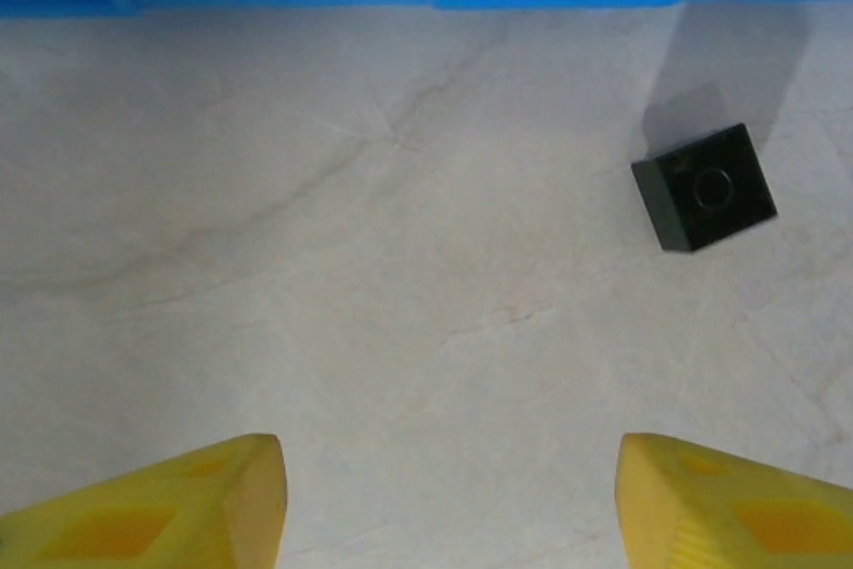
TCP to the black lego at <704, 187> along tool axis - 11.3cm.
the black lego at <704, 187> horizontal side vs hand - Right.
